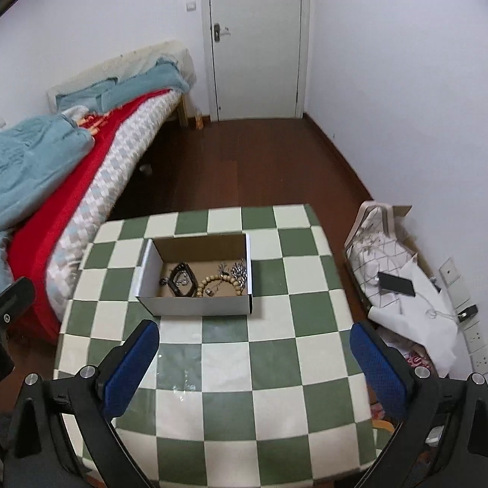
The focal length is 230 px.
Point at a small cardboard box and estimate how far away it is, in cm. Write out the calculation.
Position in the image: (204, 254)
Opposite edges: (190, 236), (193, 315)
Apparent size = sqrt((193 - 190)^2 + (315 - 236)^2) = 79 px
Physical size: about 14.0 cm
Depth = focal length * physical size / apparent size = 230 * 14.0 / 79 = 40.8 cm
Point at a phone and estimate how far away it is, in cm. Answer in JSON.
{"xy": [388, 283], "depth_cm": 69.1}
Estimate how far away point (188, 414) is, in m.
0.284
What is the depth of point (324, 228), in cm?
114.7
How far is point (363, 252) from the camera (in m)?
0.765
